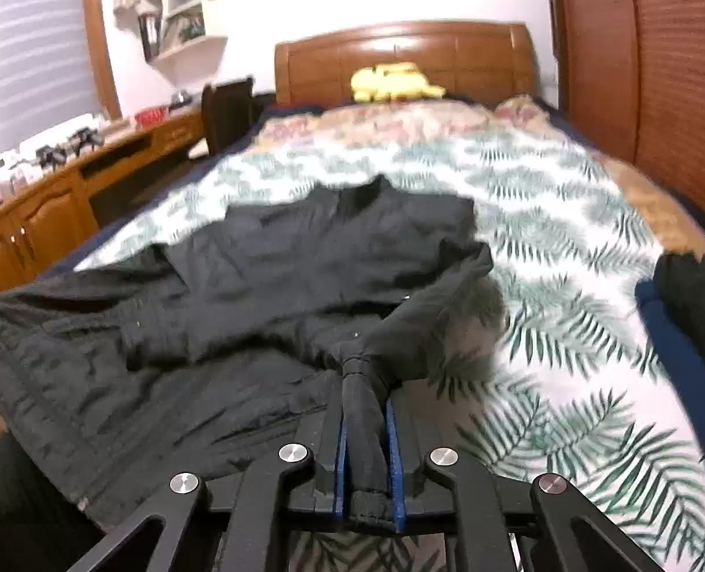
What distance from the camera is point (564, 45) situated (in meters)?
1.108

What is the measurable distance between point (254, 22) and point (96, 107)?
1.105 m

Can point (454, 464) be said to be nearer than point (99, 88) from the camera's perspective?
Yes

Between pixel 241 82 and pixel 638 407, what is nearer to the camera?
pixel 638 407

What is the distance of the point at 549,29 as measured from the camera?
1.367 meters

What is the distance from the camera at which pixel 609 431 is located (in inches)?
8.21

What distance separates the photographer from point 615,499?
155mm

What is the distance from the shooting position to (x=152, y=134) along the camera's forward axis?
5.033ft

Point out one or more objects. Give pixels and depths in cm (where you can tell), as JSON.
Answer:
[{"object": "window blind", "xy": [11, 56]}, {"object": "palm-leaf sheet", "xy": [575, 373], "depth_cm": 27.5}, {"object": "wooden counter", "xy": [29, 222]}]

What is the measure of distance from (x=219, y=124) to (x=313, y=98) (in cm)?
64.2

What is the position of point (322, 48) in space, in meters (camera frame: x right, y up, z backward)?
(-0.181, 1.375, -1.720)

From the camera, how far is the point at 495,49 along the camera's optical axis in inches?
58.45

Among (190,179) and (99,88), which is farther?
(99,88)

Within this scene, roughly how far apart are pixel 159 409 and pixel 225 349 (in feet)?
0.318

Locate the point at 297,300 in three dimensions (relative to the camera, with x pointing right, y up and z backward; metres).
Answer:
(-0.061, -0.016, -0.392)

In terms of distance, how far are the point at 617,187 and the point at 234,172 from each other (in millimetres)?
1075

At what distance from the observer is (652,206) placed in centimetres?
42.4

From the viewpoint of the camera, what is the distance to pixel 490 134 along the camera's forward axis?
0.990 meters
